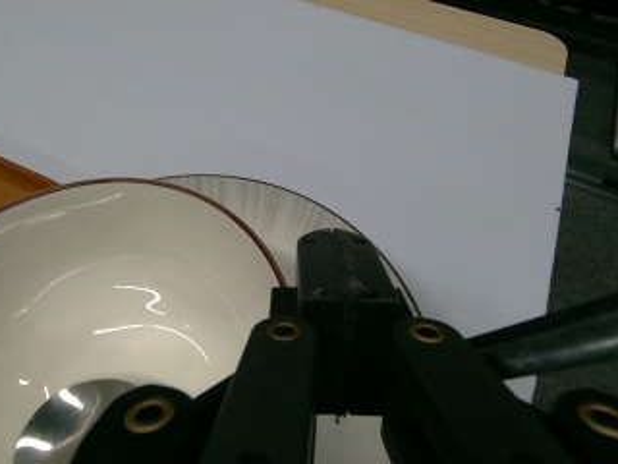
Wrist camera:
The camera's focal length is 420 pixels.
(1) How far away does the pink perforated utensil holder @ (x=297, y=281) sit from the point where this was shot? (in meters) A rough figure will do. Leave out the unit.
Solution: not in view
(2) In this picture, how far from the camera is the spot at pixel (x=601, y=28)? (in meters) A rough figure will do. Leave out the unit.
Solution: 1.66
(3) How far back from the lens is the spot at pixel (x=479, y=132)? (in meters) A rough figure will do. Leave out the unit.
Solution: 0.27
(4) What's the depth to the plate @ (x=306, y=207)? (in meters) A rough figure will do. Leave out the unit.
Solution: 0.19
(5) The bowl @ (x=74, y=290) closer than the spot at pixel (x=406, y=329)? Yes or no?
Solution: no
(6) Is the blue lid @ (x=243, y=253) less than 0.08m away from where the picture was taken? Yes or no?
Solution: no blue lid in this image
